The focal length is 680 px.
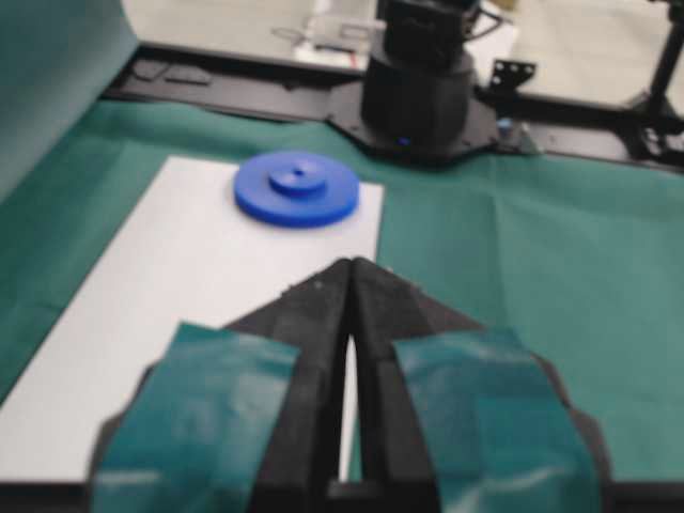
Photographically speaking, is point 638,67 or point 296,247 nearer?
point 296,247

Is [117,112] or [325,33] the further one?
[325,33]

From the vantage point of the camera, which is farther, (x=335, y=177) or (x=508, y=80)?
(x=508, y=80)

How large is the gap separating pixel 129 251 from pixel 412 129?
33.9 cm

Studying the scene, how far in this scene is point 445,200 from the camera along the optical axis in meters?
0.672

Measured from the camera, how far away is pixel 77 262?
0.540 m

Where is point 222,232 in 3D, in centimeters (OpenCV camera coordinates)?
(-9.3, -1.7, 59.0)

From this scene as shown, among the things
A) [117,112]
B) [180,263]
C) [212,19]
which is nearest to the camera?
[180,263]

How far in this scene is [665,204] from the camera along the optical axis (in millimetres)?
698

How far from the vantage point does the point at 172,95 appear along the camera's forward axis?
84.2cm

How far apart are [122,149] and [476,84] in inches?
18.71

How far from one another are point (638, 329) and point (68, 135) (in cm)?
58.3

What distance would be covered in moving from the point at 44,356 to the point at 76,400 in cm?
4.8

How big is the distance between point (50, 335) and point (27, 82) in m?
0.325

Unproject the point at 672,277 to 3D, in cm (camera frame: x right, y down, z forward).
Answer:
(30.2, 2.2, 59.7)

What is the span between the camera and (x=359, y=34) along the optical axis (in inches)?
127.20

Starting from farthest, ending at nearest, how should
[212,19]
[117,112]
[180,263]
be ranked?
[212,19] > [117,112] > [180,263]

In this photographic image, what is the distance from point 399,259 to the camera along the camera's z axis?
0.580m

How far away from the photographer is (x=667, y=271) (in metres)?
0.603

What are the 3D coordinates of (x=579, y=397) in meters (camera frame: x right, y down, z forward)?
(0.171, 0.099, 0.464)

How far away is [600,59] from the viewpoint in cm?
360.3

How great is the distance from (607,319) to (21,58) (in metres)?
0.598

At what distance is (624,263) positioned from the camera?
609 mm
